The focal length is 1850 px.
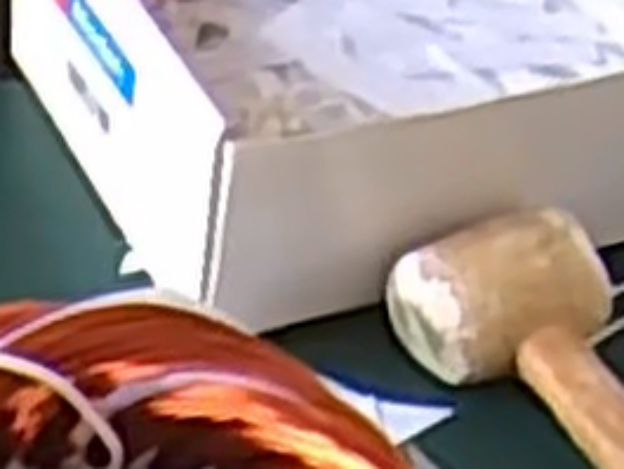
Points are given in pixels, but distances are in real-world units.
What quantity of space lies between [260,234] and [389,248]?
40mm

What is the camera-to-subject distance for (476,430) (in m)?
0.55

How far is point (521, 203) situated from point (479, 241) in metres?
0.03

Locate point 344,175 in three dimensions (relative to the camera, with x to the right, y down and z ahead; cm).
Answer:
(1.0, -1.8, 56.5)

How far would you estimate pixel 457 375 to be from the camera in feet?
1.80

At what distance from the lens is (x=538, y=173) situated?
581mm

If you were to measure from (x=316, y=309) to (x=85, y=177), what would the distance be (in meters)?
0.10

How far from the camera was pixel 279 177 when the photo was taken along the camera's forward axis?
0.56 m

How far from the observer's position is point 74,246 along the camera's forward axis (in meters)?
0.59

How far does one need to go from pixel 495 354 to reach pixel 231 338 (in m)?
0.20

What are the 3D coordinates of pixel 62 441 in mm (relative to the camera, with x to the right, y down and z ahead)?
(-49, 41, 365)

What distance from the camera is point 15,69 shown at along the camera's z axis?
659mm

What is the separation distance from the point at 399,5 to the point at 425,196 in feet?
0.37

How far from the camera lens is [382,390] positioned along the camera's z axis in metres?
0.56

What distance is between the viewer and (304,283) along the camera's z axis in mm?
570

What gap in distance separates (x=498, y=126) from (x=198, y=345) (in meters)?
0.24

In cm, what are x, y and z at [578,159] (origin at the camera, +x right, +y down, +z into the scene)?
(8.4, -2.4, 59.0)

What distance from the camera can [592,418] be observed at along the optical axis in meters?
0.53
